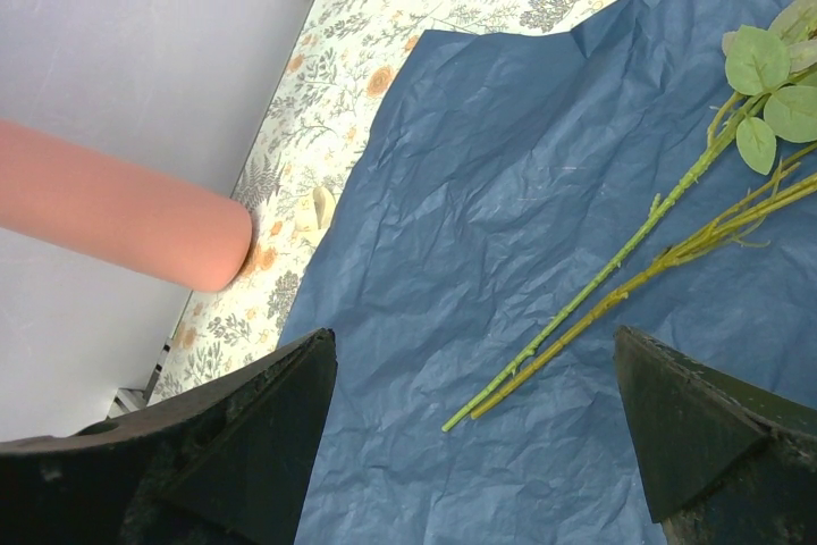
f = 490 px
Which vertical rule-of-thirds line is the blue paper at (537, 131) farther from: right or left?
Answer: left
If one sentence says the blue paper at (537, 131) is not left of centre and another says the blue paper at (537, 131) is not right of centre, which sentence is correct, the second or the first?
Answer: the first
